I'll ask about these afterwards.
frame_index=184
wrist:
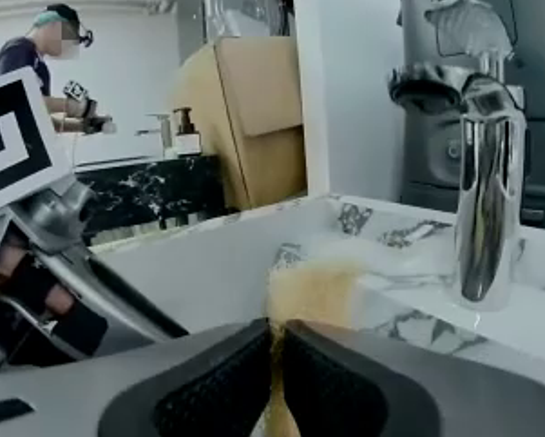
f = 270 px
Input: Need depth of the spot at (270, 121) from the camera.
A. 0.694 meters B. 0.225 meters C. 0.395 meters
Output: A. 0.694 meters
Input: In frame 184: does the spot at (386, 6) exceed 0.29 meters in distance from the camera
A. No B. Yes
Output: B. Yes
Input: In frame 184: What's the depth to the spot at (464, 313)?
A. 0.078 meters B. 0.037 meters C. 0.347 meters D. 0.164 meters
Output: D. 0.164 meters
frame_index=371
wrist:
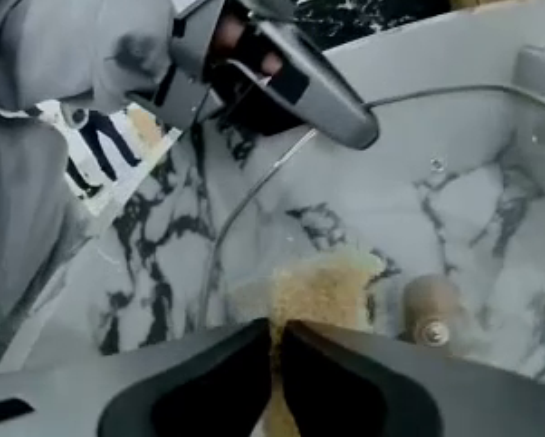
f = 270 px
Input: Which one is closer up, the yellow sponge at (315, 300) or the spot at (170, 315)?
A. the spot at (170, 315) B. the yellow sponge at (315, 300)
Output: B. the yellow sponge at (315, 300)
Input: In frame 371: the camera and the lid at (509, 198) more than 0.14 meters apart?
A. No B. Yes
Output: B. Yes
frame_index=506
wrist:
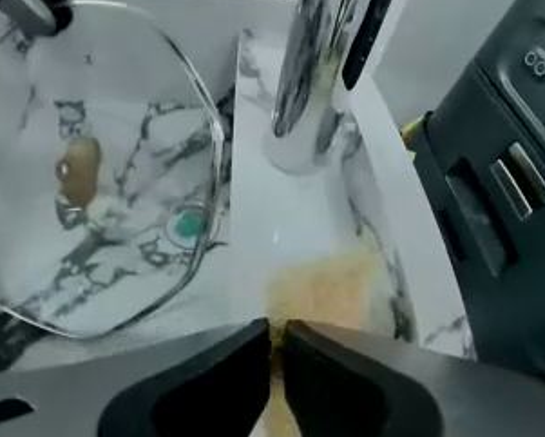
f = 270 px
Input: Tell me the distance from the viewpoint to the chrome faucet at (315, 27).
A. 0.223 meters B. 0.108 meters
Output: B. 0.108 meters
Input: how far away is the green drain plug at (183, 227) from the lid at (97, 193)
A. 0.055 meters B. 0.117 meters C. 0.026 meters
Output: B. 0.117 meters
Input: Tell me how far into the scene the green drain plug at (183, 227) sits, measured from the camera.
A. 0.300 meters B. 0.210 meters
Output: A. 0.300 meters
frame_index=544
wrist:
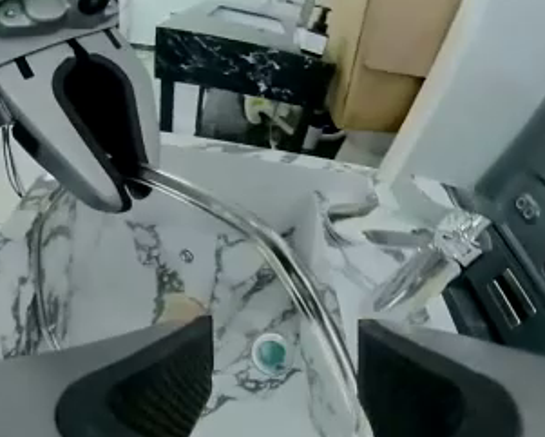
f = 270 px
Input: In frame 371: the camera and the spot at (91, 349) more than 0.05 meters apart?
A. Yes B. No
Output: A. Yes
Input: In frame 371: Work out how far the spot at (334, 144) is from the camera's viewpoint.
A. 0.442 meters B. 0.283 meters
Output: B. 0.283 meters
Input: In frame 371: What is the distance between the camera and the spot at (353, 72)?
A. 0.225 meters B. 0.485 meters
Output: A. 0.225 meters
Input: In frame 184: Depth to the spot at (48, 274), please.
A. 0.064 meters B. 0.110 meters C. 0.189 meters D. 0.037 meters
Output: B. 0.110 meters
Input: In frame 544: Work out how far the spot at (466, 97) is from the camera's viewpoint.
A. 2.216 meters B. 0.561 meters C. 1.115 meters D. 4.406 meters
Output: B. 0.561 meters
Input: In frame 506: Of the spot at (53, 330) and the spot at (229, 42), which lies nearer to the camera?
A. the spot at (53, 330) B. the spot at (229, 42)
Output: A. the spot at (53, 330)
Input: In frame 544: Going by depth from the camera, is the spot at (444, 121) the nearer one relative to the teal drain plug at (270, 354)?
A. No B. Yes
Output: A. No
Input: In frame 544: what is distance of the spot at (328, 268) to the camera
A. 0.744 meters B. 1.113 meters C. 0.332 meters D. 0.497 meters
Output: C. 0.332 meters
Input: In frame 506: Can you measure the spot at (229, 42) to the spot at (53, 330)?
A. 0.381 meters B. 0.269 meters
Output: A. 0.381 meters
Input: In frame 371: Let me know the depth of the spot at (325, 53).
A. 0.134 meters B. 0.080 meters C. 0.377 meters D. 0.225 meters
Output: D. 0.225 meters
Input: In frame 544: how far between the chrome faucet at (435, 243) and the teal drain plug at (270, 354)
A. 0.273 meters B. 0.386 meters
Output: A. 0.273 meters
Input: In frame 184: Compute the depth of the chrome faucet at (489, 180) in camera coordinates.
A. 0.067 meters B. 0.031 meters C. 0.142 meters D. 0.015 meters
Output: C. 0.142 meters
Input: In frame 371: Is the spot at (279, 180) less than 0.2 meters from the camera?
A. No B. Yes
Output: A. No
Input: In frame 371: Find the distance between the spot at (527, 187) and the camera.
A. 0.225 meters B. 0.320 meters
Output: A. 0.225 meters
